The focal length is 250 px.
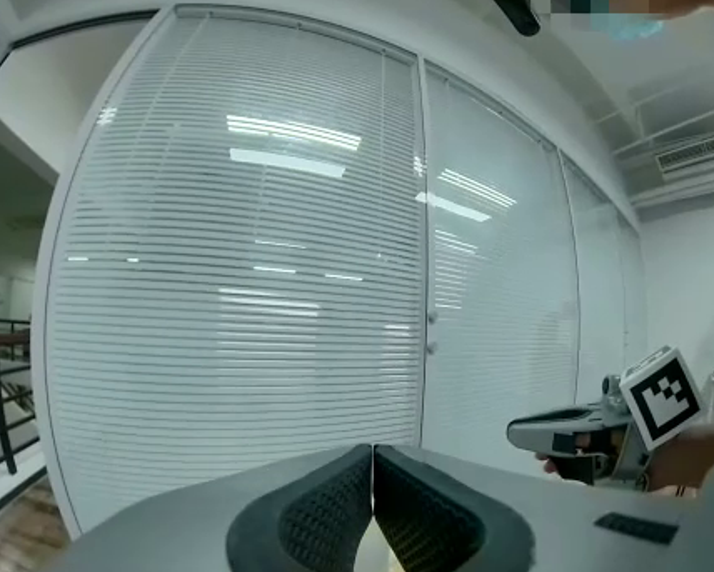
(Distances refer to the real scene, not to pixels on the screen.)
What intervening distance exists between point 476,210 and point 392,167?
393 millimetres

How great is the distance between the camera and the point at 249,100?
731 millimetres

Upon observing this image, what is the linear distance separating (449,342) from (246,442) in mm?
714

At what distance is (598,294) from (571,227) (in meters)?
0.546

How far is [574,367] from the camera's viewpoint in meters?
1.141

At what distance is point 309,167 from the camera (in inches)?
30.03

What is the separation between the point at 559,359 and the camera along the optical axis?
1.078 meters

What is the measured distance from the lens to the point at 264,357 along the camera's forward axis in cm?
63.0

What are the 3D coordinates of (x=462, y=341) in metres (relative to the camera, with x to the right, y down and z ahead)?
(0.383, 0.193, 0.845)

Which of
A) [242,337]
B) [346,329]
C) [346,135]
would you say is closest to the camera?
[242,337]

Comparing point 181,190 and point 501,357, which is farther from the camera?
point 501,357

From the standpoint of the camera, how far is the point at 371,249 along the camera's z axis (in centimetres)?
78.6

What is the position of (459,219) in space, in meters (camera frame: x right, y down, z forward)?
(0.393, -0.267, 0.931)

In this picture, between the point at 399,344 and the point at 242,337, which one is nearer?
the point at 242,337

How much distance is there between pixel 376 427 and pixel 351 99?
1161mm

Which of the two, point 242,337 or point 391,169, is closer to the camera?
point 242,337

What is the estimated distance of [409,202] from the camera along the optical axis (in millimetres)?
865

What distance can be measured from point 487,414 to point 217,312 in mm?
1020

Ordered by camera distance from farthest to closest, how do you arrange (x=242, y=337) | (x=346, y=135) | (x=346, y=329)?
(x=346, y=135)
(x=346, y=329)
(x=242, y=337)

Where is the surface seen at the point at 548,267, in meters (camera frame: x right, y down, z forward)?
(0.993, -0.125, 1.127)

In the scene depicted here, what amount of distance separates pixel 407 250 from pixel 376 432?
0.598 m

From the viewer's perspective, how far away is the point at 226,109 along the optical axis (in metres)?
0.702

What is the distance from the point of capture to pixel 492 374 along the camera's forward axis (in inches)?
34.69
